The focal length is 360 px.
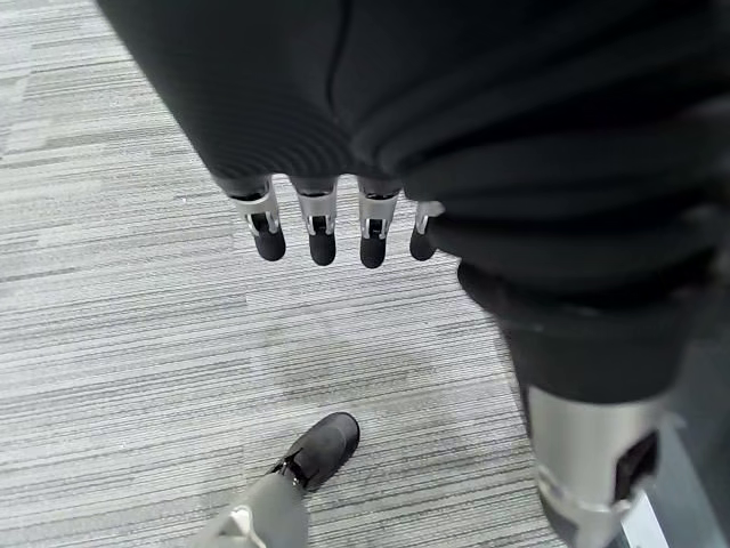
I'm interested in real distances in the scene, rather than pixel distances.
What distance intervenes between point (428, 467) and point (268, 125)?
1.814ft

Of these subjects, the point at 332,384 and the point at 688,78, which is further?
the point at 332,384

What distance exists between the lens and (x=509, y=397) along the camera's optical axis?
22.58 inches

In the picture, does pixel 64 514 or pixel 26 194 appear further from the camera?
pixel 26 194

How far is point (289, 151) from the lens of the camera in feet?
0.26

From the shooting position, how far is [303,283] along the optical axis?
630 mm

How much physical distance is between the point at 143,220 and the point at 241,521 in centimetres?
61.6

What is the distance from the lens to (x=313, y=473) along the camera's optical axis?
1.577 ft

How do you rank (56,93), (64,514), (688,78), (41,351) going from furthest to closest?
(56,93)
(41,351)
(64,514)
(688,78)

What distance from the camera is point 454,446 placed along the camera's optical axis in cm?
54.3

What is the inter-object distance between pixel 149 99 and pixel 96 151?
17.0 centimetres

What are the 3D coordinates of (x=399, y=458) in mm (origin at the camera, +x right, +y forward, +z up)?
(45, 533, -240)

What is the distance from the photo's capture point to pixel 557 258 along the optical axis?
0.165 feet

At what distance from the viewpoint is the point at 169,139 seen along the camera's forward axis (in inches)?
29.27

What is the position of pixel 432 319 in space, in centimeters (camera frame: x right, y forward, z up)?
(11.0, 61.7, -3.6)

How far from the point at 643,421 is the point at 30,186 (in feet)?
3.19

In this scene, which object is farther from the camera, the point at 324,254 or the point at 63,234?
the point at 63,234

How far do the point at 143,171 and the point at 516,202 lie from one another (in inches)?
33.18

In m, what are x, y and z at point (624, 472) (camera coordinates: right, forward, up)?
(0.053, 0.073, -0.036)

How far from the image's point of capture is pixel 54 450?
511 mm

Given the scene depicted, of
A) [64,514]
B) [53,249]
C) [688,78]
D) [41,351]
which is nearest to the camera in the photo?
[688,78]

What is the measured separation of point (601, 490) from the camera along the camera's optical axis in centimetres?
7.6
